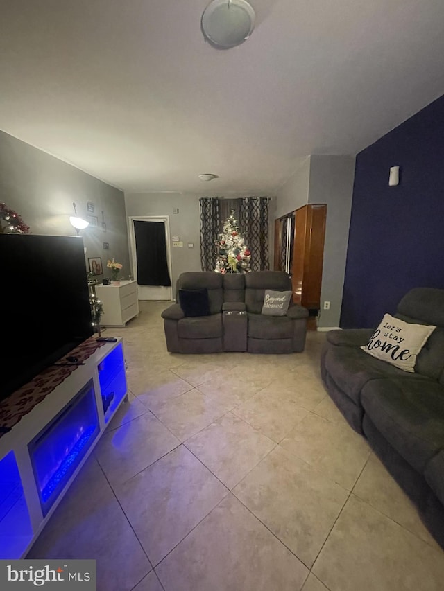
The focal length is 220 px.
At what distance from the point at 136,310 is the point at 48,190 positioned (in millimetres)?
2200

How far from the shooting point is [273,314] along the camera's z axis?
2910 millimetres

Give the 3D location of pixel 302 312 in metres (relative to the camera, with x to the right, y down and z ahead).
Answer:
(0.98, 0.20, 2.73)

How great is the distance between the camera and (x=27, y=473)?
937 mm

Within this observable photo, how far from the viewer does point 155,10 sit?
112 cm

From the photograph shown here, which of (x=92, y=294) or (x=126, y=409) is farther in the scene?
(x=92, y=294)

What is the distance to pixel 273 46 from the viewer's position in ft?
4.37

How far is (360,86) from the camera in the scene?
66.7 inches

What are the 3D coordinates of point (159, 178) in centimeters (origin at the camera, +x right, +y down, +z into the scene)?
(-110, -207, 398)

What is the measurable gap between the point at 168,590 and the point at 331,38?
2773 mm

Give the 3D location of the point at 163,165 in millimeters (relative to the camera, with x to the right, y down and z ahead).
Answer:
(-871, -1928, 3344)

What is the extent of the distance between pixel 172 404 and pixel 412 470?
158cm

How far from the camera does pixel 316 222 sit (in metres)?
3.12

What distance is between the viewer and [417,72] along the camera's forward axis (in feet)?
5.12

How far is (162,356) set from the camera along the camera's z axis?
107 inches

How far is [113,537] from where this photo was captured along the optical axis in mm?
1034

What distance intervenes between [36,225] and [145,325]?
1989 mm

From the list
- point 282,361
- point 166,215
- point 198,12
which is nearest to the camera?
point 198,12

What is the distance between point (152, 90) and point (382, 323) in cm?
262

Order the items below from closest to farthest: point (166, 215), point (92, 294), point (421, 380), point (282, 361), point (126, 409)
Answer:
point (421, 380) < point (126, 409) < point (282, 361) < point (92, 294) < point (166, 215)

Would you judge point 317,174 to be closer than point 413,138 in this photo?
No

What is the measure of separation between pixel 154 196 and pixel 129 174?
1.22 metres

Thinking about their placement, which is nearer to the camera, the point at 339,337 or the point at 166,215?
the point at 339,337
